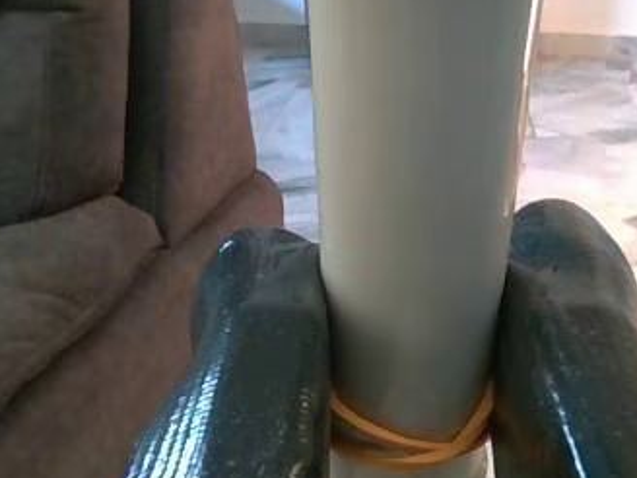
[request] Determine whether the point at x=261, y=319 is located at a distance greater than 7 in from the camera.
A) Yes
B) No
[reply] B
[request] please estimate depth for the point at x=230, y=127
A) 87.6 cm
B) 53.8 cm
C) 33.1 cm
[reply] A
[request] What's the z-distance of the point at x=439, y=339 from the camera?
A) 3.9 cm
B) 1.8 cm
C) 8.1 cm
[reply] C
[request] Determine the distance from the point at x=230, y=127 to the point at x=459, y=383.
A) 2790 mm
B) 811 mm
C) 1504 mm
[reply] B
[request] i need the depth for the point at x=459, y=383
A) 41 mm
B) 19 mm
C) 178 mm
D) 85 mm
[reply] D
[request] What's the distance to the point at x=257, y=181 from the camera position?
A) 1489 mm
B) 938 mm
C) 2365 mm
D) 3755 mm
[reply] B
